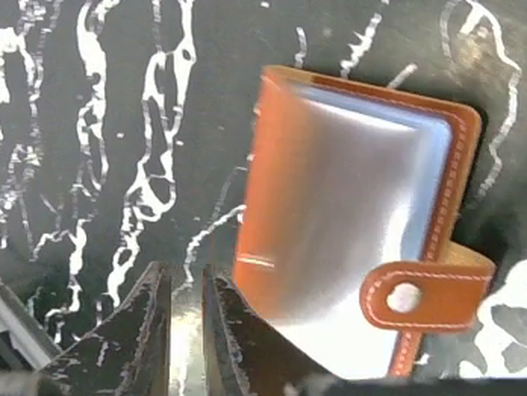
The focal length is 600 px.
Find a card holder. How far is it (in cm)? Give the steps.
Position in the image: (349, 264)
Opposite edges: (245, 212), (453, 243)
Size in pixels = √((453 - 245)² + (243 - 212)²) = 210 px
Real size ≈ 7.4 cm
Depth = focal length · real size / size in pixels = 600 · 7.4 / 210 = 21.1 cm
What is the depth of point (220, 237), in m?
0.253
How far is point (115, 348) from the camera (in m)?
0.091
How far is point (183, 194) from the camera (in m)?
0.264
